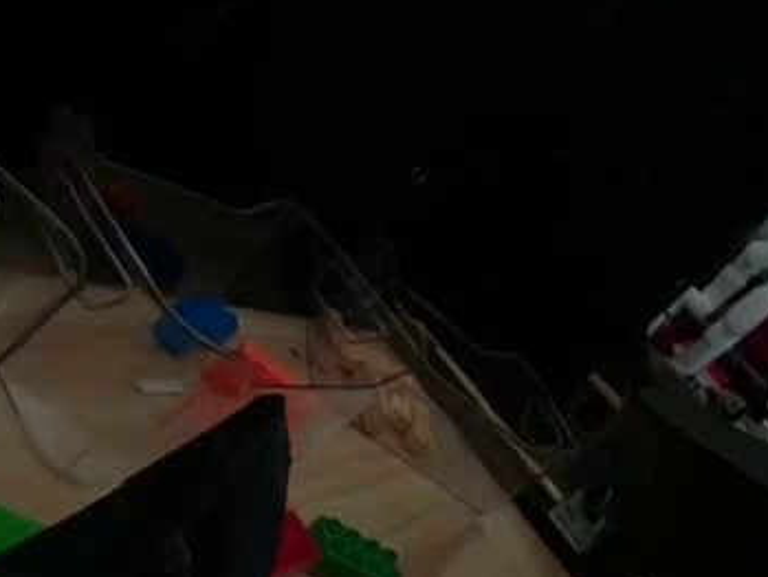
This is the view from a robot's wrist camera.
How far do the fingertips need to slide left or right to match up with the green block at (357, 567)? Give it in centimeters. 3.6 left
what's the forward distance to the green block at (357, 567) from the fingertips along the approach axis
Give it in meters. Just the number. 0.250
